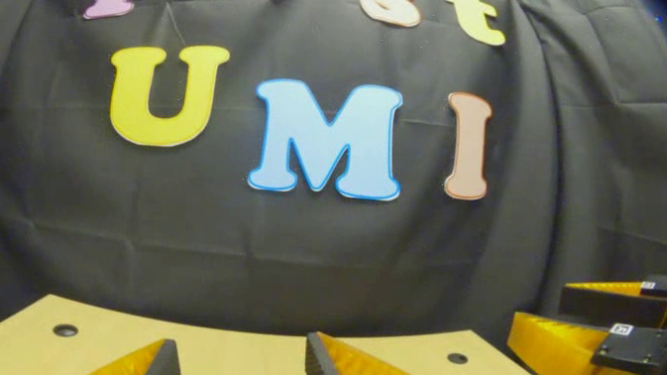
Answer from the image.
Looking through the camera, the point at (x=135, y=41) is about 68 centimetres away.
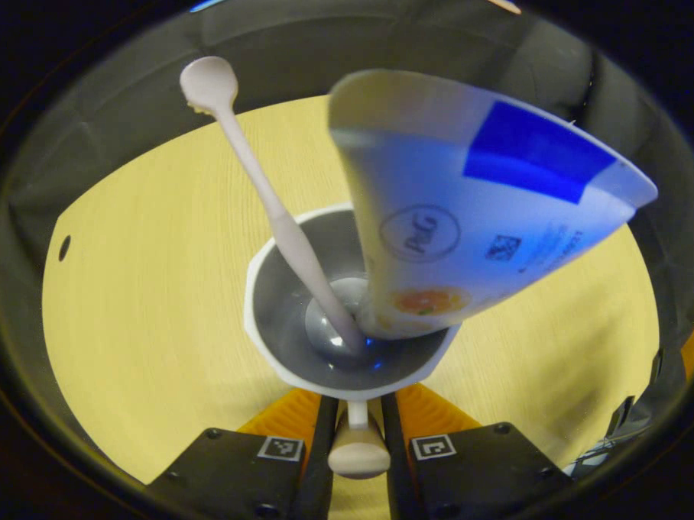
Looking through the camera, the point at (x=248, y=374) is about 17 centimetres away.
